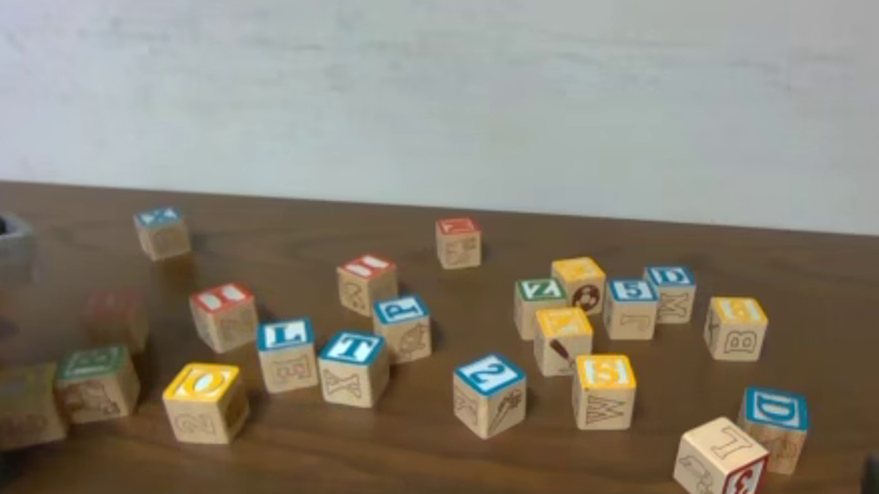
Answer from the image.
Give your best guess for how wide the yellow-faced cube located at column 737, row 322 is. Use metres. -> Best guess: 0.037 metres.
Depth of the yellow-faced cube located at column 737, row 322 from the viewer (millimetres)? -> Roughly 405 millimetres from the viewpoint.
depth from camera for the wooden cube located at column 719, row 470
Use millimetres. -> Roughly 300 millimetres from the viewpoint.
